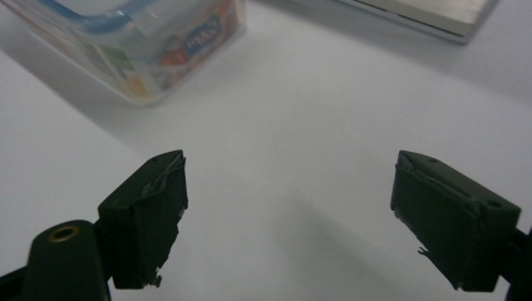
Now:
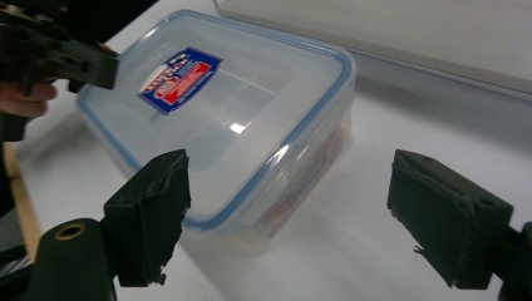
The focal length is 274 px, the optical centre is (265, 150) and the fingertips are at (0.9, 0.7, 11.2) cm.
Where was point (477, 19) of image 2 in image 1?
out of view
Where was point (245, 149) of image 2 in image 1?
out of view
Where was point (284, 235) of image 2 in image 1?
[181, 93]
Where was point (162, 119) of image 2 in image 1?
out of view
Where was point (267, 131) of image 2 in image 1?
out of view
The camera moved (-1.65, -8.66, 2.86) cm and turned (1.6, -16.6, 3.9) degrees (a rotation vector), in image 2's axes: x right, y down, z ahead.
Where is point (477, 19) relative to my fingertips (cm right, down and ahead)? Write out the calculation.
In image 1: out of view, so can't triangulate
Estimated depth ≈ 19.7 cm
Right of the camera ≈ 15.4 cm
Down from the camera ≈ -9.5 cm
Offset = (right, down, depth) − fingertips = (15.4, -9.5, 19.7) − (0.9, 0.7, 11.2) = (14.5, -10.2, 8.5) cm
Between the fingers? no
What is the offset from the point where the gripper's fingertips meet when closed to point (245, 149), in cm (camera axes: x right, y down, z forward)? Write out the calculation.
In image 1: out of view, so can't triangulate
Estimated depth ≈ 13.4 cm
Right of the camera = (x − centre x) × depth / focal length = (245 − 265) × 13.4 / 274 = -1.0 cm
Down from the camera = (y − centre y) × depth / focal length = (149 − 150) × 13.4 / 274 = 0.0 cm
Offset = (right, down, depth) − fingertips = (-1.0, 0.0, 13.4) − (0.9, 0.7, 11.2) = (-1.9, -0.7, 2.2) cm
Between the fingers? no
